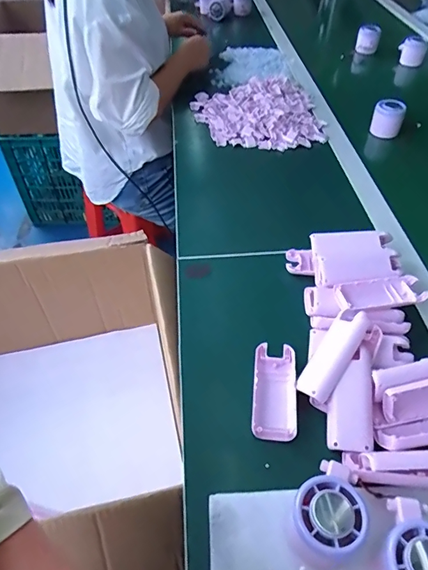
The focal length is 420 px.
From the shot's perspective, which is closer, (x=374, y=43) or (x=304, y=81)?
(x=304, y=81)

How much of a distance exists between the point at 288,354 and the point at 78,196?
152.6 cm

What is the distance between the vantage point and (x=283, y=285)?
60.4cm

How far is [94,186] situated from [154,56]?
1.175ft

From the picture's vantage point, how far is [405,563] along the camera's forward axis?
0.972 ft

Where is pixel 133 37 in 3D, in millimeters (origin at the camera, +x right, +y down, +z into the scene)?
(-152, -468, 798)

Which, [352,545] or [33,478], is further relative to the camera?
[33,478]

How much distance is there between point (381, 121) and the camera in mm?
826

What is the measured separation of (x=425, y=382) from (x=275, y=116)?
0.619 metres

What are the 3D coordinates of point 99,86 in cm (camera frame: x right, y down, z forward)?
(-22.2, -38.8, 82.1)

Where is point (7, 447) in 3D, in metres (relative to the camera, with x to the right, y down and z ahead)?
(-0.384, 0.304, 0.785)

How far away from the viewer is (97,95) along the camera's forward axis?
0.833 metres

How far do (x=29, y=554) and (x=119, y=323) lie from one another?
60.6 centimetres

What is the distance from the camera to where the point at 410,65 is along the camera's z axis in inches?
44.05

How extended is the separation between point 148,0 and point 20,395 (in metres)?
0.808

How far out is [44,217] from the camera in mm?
1918

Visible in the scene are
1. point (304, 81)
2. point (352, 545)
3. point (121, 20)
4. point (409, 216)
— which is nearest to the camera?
point (352, 545)

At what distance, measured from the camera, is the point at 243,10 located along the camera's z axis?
139.9cm

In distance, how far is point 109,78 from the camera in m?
0.808

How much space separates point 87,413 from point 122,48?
2.301 feet

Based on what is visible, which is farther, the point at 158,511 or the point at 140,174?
the point at 140,174

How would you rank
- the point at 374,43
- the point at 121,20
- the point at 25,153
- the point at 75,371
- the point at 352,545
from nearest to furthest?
the point at 352,545 → the point at 121,20 → the point at 75,371 → the point at 374,43 → the point at 25,153

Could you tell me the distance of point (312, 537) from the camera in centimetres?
31.0
